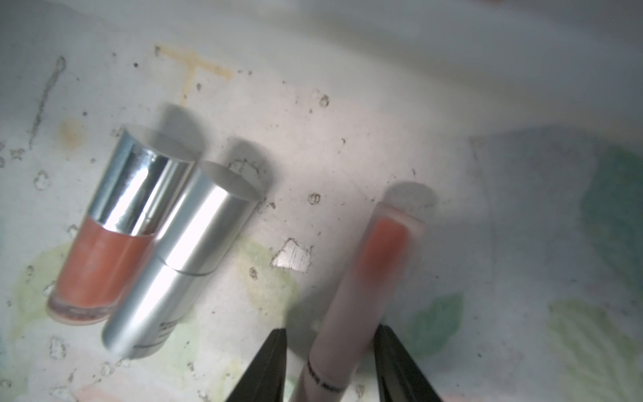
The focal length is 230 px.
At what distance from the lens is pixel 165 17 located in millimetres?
91

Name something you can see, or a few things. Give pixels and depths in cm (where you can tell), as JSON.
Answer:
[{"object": "orange gloss tube", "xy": [100, 257], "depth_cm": 8.3}, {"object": "frosted pink lipstick", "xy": [365, 278]}, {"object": "silver tube", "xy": [181, 260], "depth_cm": 7.9}]

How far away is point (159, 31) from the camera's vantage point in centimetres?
9.1

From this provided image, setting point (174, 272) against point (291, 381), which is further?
point (291, 381)

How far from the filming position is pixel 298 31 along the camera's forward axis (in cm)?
8.6

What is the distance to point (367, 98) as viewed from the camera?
87 millimetres

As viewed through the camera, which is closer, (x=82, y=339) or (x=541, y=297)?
(x=541, y=297)

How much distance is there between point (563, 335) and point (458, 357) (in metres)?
0.041

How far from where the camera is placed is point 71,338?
0.370ft

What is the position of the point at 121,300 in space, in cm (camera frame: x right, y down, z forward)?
(-7.7, 3.2, 8.5)

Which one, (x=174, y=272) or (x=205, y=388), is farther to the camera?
(x=205, y=388)

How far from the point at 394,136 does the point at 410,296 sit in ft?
0.201

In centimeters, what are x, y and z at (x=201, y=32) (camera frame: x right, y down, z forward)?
(-4.9, -6.5, 9.0)

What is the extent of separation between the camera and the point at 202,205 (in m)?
0.076

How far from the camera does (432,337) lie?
0.095 m

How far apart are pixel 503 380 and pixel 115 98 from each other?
199 mm

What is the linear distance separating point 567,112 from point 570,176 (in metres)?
0.022

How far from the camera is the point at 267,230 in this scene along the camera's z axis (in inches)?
3.79
